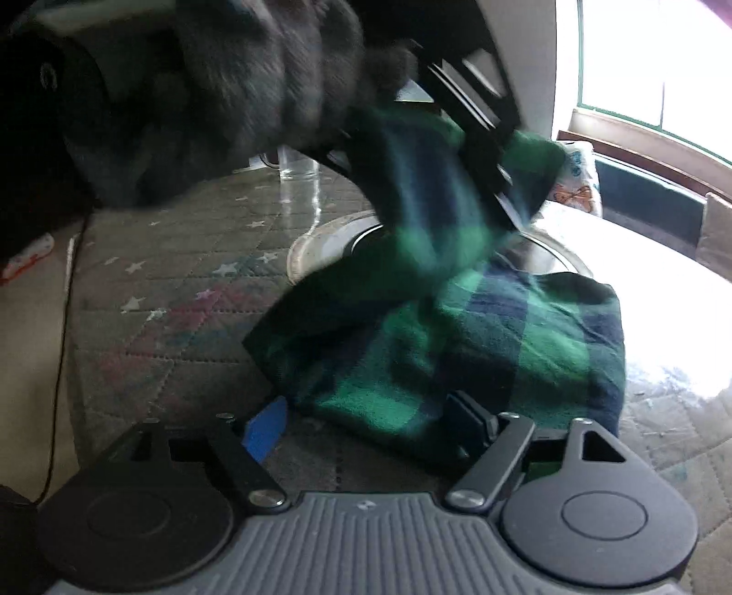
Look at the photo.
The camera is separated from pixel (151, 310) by 0.246 metres.
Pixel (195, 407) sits 0.167 metres from the camera.
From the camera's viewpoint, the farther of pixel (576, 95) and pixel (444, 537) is pixel (576, 95).
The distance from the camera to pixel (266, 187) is 0.552 metres.
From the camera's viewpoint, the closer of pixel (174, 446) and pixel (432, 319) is pixel (174, 446).
